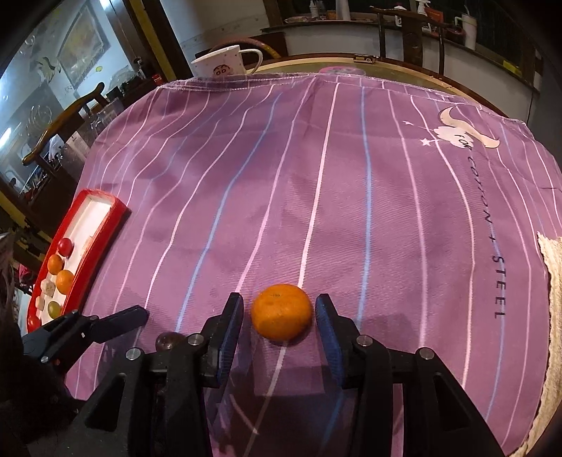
camera to the surface at (219,243) distance pls
Roughly is fine. Write numbers in words.
Seven inches.
Report the depth value at the surface at (212,65). Roughly is fine. Write numbers in words.
Eleven inches.
If I'm looking through this camera, how far away is the surface at (320,378)? Roughly is fine. Write numbers in words.
Four inches.
